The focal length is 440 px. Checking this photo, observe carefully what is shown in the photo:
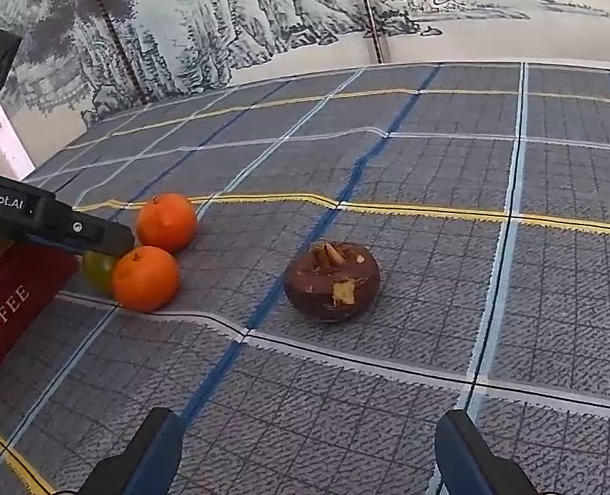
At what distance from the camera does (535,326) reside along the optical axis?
0.16 metres

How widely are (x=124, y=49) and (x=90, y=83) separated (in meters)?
0.14

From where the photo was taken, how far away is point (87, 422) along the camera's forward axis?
7.03 inches

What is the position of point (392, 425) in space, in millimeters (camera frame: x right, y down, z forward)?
(31, 61, 143)

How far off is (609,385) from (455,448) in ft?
0.28

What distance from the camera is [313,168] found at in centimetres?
32.5

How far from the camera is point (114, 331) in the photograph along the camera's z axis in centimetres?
23.1

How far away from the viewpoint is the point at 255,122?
466 millimetres

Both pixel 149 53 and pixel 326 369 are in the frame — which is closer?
pixel 326 369

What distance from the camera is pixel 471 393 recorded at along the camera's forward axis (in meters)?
0.14

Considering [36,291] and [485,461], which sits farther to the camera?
[36,291]

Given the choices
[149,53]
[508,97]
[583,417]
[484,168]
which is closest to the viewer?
[583,417]

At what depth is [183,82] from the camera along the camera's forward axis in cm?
81.6

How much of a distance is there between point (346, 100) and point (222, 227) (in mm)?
234

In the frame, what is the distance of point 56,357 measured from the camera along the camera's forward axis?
226 mm

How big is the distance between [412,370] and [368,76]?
17.25 inches

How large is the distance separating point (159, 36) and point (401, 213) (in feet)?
2.39

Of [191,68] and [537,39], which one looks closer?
[537,39]

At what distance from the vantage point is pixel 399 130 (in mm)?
348

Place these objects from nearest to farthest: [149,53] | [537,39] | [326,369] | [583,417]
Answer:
[583,417], [326,369], [537,39], [149,53]

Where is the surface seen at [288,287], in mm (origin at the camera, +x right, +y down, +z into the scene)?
(-7, 17, 195)

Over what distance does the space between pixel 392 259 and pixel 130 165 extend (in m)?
0.37

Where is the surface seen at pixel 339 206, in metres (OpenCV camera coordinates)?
(0.021, -0.025, 0.272)
